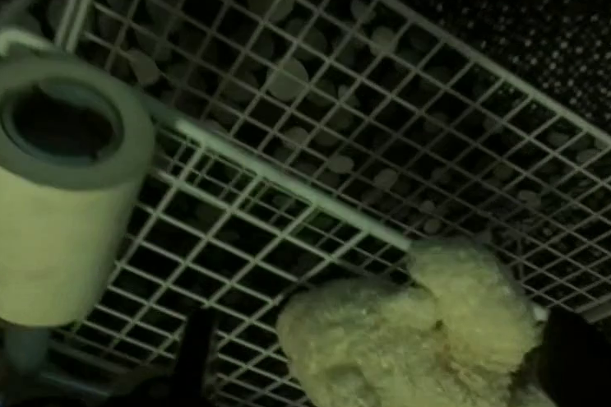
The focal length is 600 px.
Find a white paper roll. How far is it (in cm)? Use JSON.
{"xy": [51, 184], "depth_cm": 20.2}
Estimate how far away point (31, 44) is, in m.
0.232
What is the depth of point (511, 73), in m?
0.420
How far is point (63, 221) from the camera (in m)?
0.216
